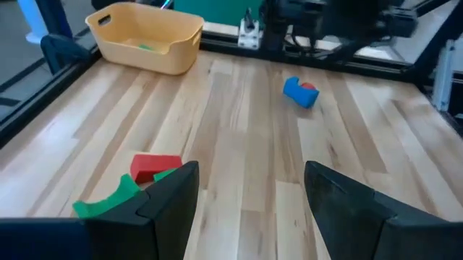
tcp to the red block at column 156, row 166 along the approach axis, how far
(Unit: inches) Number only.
6.4

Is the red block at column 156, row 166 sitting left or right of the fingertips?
left

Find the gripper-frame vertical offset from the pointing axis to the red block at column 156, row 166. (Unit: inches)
3.3 down

